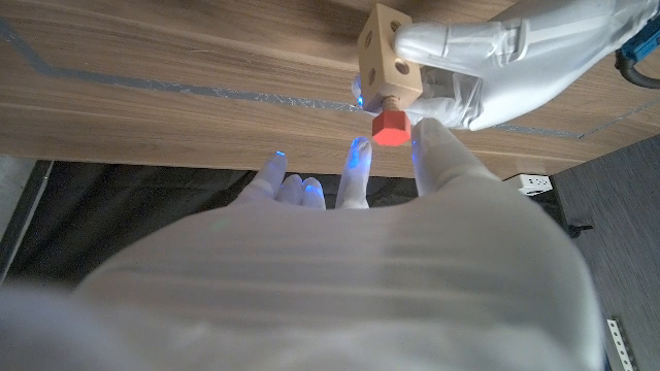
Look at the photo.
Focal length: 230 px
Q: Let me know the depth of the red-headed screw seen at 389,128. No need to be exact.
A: 147 mm
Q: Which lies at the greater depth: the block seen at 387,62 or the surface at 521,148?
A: The surface at 521,148
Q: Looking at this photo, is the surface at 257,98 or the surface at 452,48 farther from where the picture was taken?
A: The surface at 257,98
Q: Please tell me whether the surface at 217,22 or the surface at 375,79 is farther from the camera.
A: The surface at 217,22
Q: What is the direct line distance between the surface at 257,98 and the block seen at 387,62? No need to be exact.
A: 271 mm
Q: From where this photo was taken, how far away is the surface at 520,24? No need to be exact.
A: 137 mm
